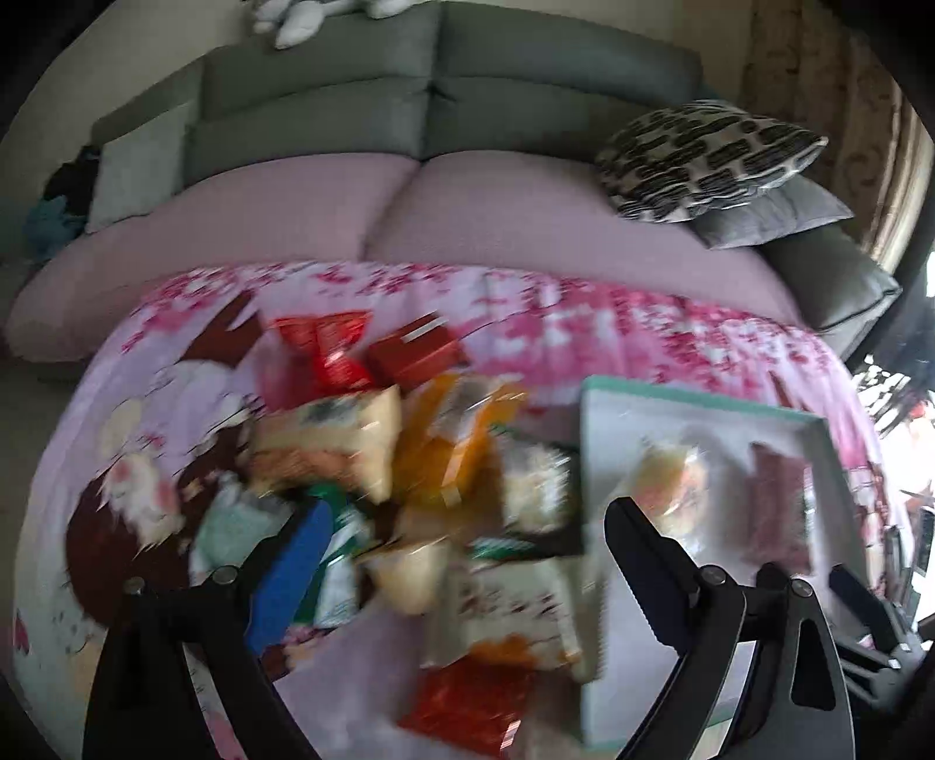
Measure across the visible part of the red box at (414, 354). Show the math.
Actual size: about 6.1 cm
Opposite edges: (376, 374), (452, 335)
Apparent size = sqrt((452 - 376)^2 + (374 - 335)^2) = 85 px
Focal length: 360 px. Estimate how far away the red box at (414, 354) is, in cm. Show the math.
Depth = focal length * actual size / apparent size = 360 * 6.1 / 85 = 25.8 cm
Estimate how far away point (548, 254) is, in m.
0.387
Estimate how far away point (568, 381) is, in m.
0.267
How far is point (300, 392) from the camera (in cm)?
24.2
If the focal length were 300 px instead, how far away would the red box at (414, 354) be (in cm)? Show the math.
Depth = focal length * actual size / apparent size = 300 * 6.1 / 85 = 21.5 cm
